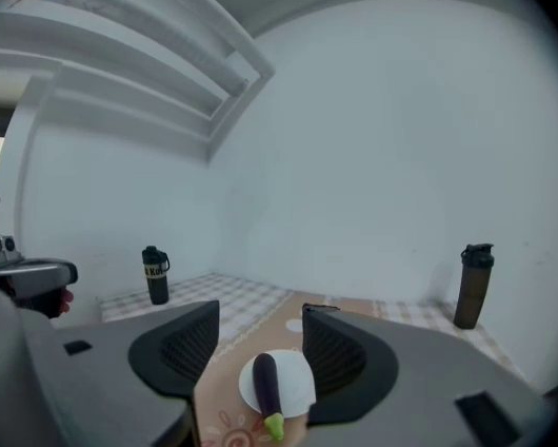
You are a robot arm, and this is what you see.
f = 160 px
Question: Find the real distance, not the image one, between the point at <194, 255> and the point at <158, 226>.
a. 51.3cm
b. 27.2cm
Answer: b

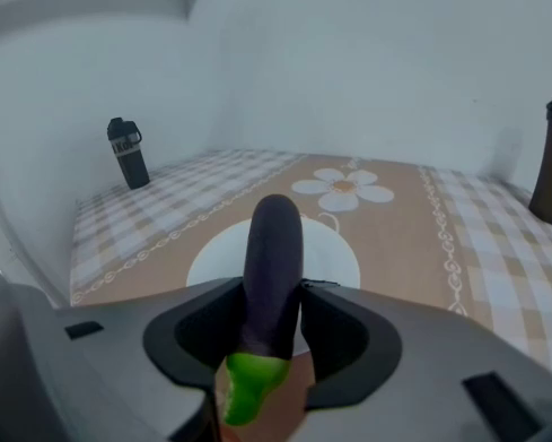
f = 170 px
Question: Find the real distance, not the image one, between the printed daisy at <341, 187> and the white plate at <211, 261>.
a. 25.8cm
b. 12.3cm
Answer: a

